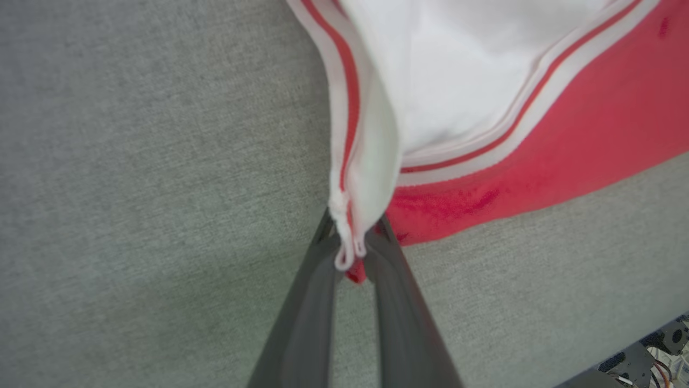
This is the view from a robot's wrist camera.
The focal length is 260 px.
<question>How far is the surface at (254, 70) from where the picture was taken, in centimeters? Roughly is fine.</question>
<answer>The surface at (254, 70) sits about 9 cm away.</answer>
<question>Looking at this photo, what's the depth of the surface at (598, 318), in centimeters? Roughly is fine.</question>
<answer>It's roughly 14 cm from the lens.</answer>
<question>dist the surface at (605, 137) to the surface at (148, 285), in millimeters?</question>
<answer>About 204 mm apart.</answer>
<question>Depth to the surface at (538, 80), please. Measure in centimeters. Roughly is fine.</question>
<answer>10 cm.</answer>
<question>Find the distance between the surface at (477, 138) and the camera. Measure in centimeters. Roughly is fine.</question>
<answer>It's roughly 10 cm from the lens.</answer>
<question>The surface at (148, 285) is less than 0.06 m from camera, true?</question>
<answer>no</answer>
